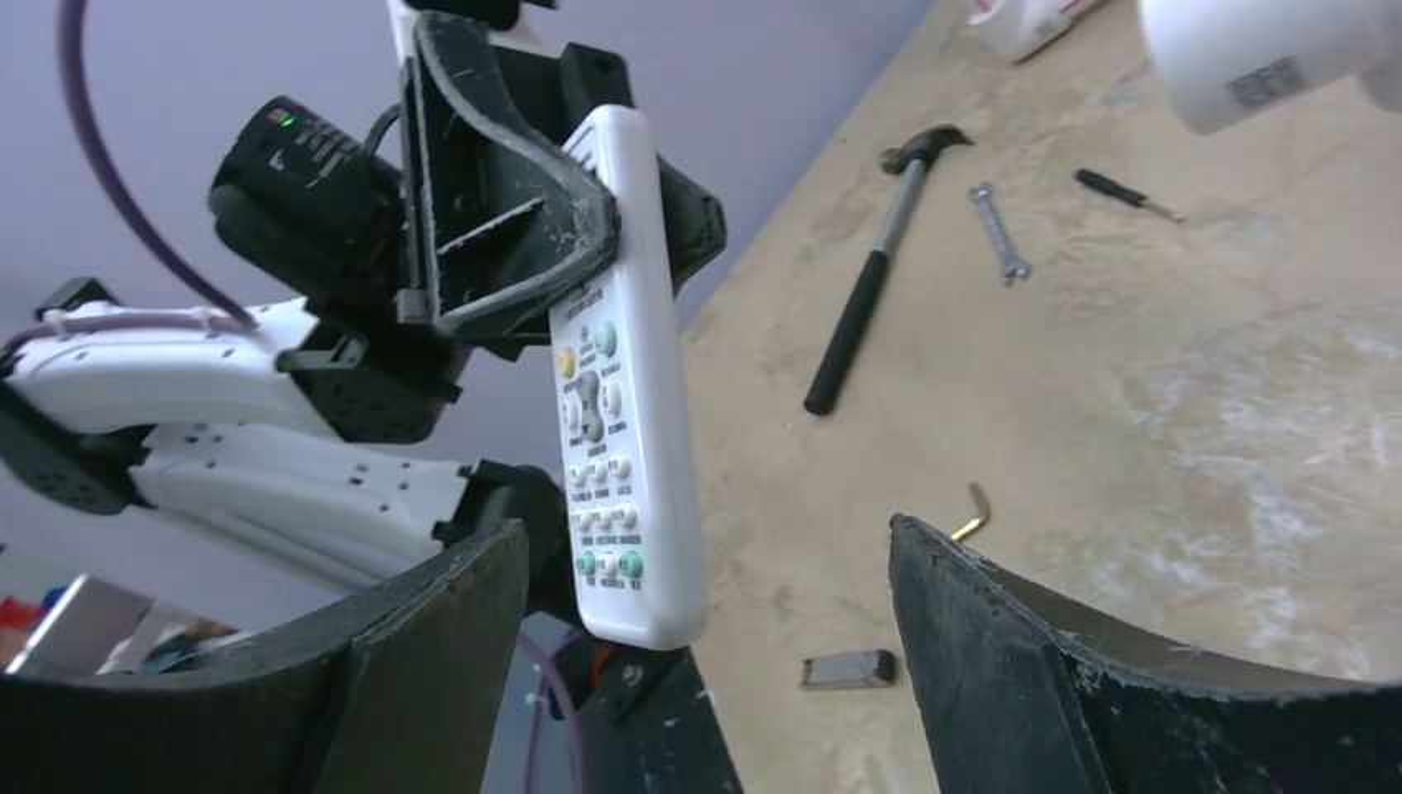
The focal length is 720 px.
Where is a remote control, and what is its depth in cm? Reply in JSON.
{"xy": [615, 346], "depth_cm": 16.7}
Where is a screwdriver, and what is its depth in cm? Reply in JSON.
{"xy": [1088, 177], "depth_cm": 38.6}
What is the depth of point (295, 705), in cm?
6.5
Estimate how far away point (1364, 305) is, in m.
0.249
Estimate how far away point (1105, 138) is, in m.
0.403
